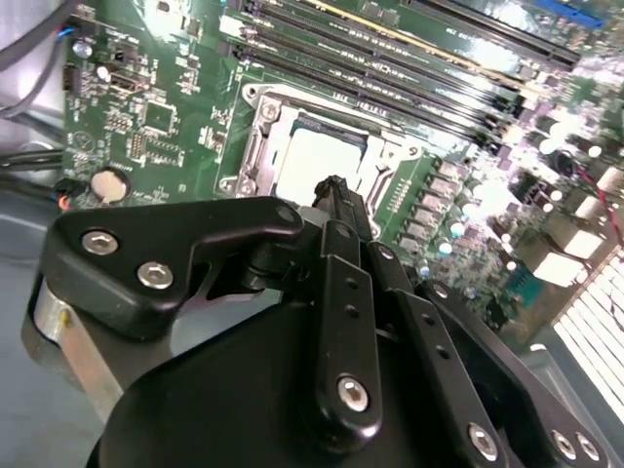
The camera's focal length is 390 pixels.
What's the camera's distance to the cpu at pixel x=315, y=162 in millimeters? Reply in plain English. Estimated at 215 millimetres.
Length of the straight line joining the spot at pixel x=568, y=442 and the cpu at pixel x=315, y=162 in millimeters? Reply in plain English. approx 166 millimetres
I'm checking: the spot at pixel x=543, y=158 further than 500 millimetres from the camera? Nope
